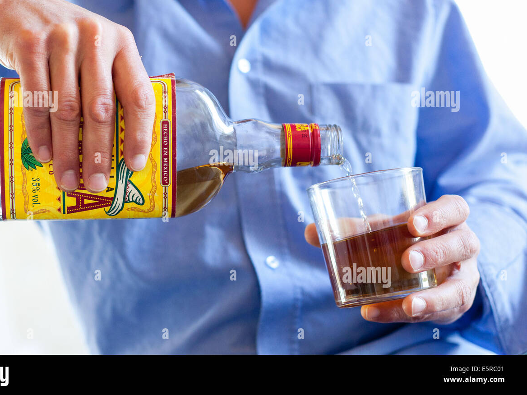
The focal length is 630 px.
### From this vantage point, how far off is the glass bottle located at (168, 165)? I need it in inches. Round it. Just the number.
17

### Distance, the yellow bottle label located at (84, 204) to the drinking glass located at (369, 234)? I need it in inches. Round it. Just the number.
8

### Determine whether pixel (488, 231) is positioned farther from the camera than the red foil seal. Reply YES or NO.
YES.

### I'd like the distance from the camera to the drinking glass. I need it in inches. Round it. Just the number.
18

